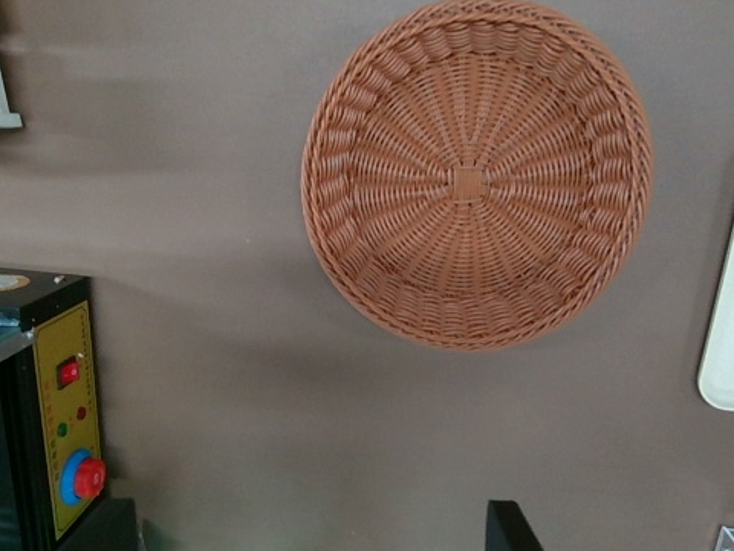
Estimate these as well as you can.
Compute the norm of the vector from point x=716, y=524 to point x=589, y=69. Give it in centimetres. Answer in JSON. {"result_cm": 49.8}
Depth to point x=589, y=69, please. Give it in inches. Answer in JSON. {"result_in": 19.1}
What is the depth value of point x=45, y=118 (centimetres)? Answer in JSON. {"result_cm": 59.0}
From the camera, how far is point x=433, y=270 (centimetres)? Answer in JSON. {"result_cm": 57.5}
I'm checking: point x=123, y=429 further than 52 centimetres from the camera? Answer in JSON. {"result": true}
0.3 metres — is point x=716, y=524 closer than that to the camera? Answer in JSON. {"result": false}
